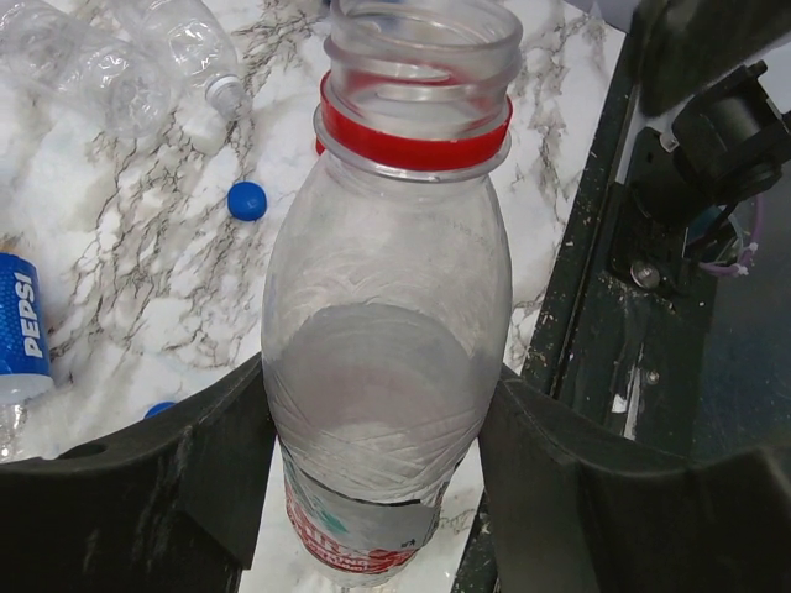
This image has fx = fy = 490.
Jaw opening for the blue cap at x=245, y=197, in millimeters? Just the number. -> 29
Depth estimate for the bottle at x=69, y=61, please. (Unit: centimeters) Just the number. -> 38.4
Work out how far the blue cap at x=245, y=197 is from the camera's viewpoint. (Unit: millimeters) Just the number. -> 376
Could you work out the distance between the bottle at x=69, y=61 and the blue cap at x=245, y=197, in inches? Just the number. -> 7.2
